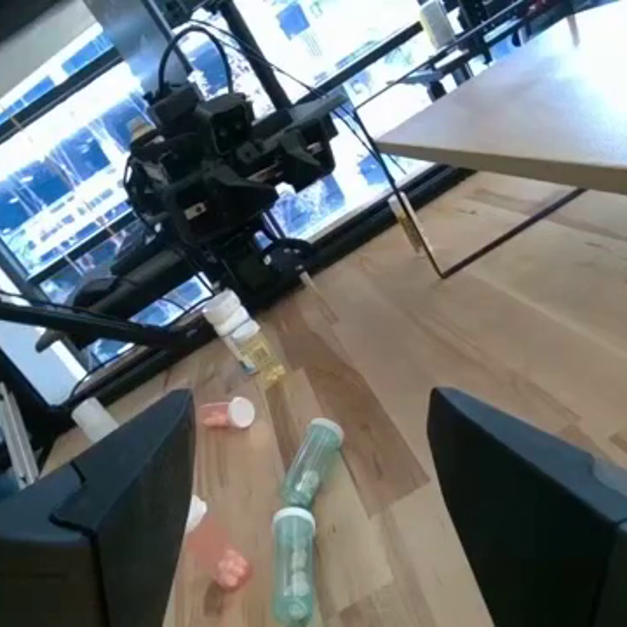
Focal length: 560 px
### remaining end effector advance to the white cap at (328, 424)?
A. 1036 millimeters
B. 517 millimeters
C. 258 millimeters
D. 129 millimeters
C

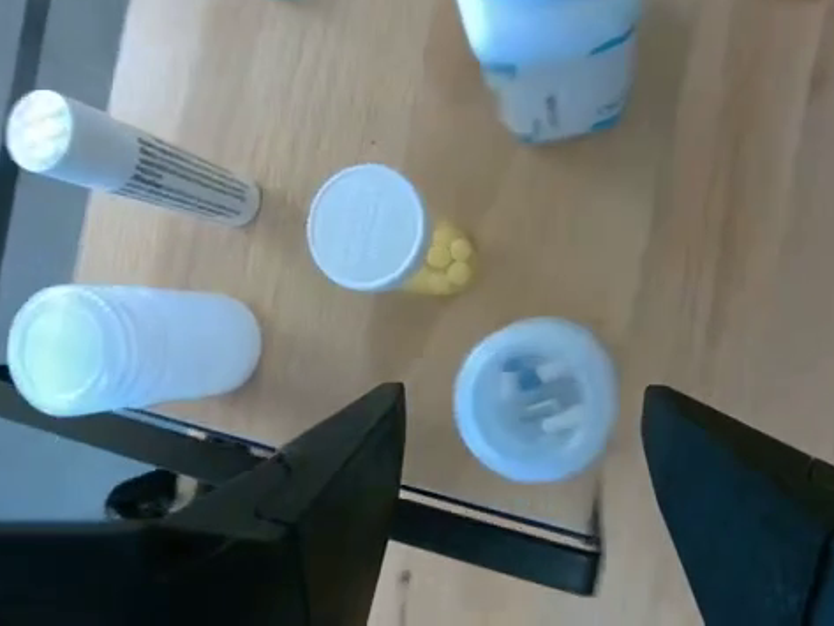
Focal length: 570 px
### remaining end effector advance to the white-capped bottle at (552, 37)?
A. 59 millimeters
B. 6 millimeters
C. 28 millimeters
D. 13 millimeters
C

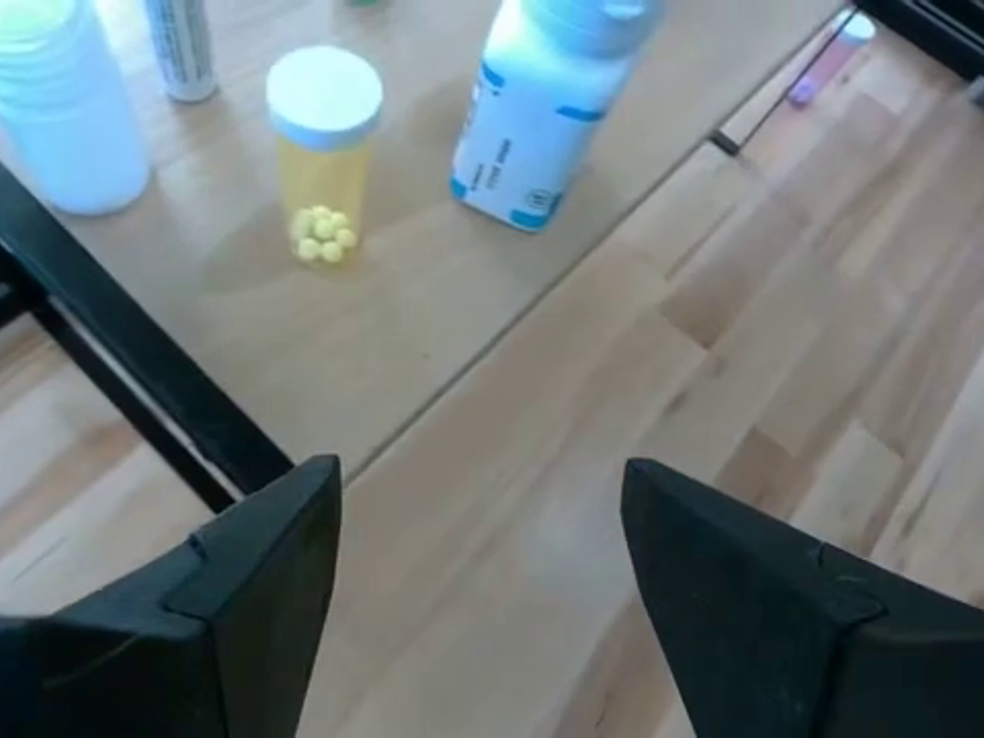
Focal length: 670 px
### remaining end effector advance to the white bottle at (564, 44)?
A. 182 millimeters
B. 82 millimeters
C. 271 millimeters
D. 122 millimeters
B

